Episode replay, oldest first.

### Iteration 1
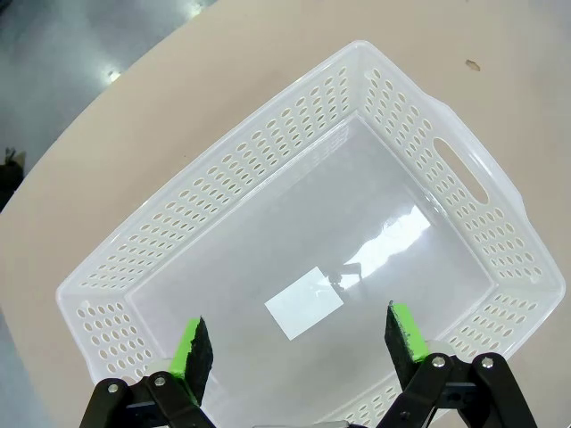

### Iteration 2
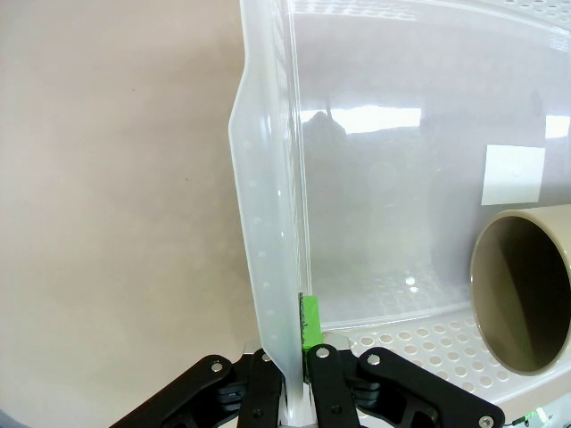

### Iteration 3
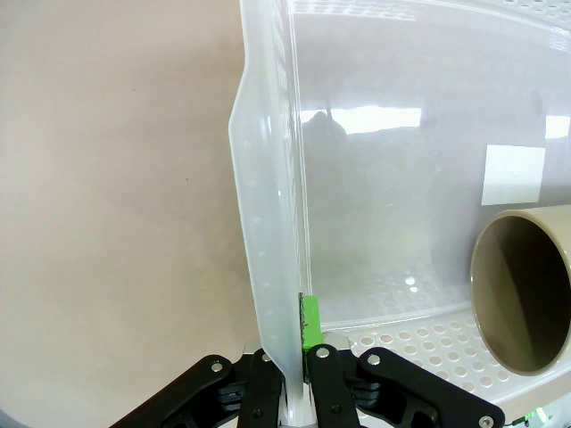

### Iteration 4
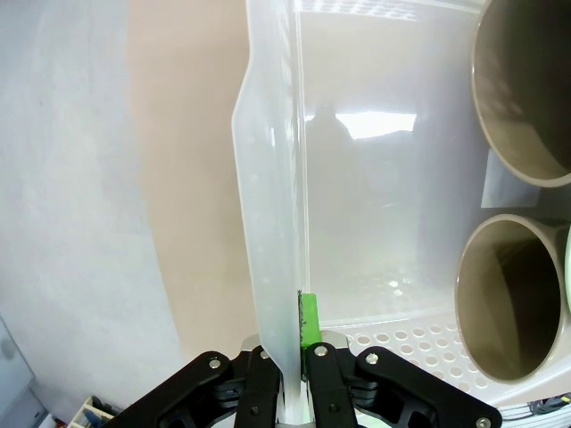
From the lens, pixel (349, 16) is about 15.5 centimeters away.
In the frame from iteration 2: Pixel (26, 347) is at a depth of 20.6 centimeters.
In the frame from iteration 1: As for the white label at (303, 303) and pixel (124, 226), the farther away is the white label at (303, 303).
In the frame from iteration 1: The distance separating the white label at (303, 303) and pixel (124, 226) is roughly 14.4 centimeters.
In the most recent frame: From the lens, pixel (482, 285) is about 16.6 centimeters away.
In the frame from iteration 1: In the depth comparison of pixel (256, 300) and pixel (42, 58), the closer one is pixel (256, 300).
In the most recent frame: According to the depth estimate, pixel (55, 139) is 102.4 centimeters from the camera.
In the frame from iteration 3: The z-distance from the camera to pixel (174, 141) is 16.6 centimeters.
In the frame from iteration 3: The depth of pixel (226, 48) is 15.2 centimeters.
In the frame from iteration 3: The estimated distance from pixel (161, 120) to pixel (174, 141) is 1.4 centimeters.
